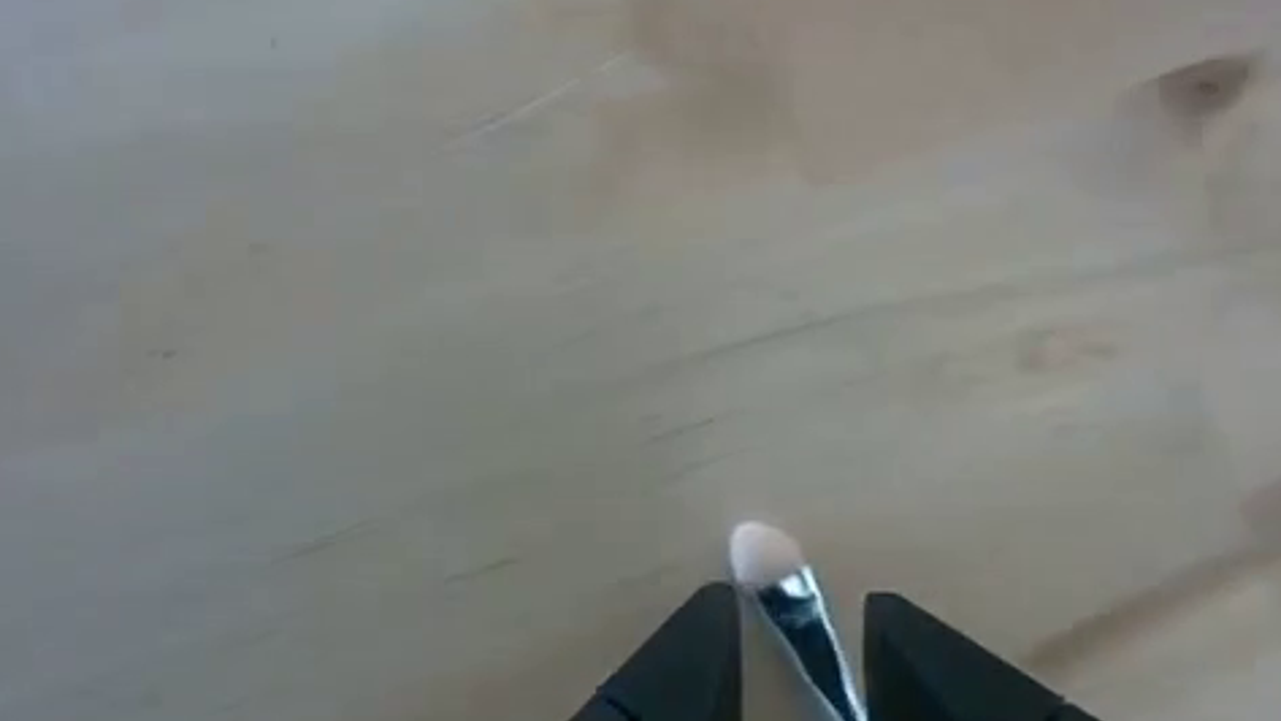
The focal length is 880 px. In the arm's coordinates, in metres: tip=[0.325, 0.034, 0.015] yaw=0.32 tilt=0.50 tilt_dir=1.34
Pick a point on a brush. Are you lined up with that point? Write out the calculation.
Brush: at (770, 573)
Where the gripper would land: (789, 620)
Gap right in the picture ≈ -0.002 m
Gap up in the picture ≈ 0.006 m
Picture right, in the arm's axes = (cos(yaw), sin(yaw)) = (cos(0.32), sin(0.32)) = (0.949, 0.315)
Picture up, in the arm's axes = (-sin(yaw), cos(yaw)) = (-0.315, 0.949)
Move = gap right · picture right + gap up · picture up = -0.002 · (0.949, 0.315) + 0.006 · (-0.315, 0.949) = (-0.004, 0.005) m
Goal = tip + move = (0.325, 0.034) + (-0.004, 0.005) = (0.321, 0.039) m
Distance to move = √((-0.004)² + 0.005²) = 0.006 m
Lined up (within 0.02 m)? 0.006 < 0.02, so yes
